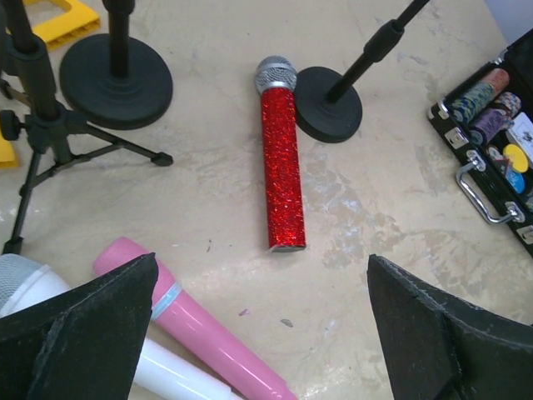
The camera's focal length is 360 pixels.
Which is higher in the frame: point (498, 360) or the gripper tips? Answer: the gripper tips
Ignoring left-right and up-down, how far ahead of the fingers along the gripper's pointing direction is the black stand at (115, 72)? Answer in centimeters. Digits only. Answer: 25.2
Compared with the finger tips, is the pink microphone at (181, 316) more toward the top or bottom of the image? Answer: bottom
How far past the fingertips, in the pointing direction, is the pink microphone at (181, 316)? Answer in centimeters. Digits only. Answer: 4.9
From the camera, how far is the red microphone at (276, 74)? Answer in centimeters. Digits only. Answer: 41.1
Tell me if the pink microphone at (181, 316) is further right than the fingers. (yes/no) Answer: no
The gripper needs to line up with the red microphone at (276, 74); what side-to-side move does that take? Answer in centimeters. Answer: right 0.4
